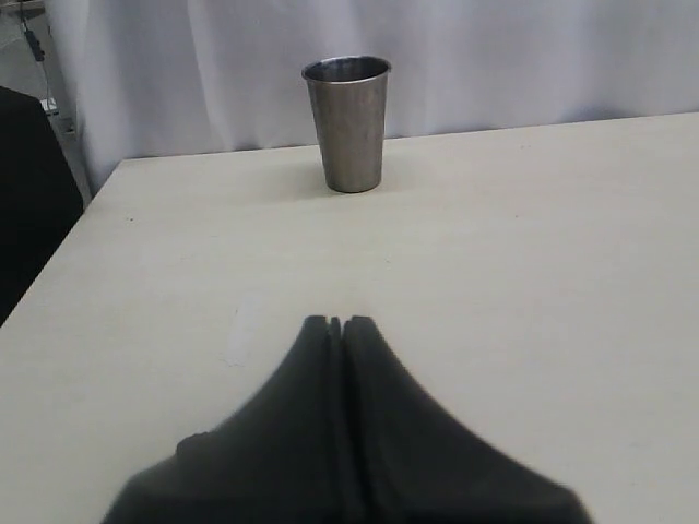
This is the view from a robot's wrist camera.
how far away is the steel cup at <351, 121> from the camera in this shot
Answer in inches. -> 21
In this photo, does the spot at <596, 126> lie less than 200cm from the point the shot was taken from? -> yes
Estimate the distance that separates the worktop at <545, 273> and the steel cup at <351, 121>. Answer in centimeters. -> 23
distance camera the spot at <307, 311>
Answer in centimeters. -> 42
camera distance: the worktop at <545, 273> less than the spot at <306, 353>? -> no
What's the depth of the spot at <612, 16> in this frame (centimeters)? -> 63
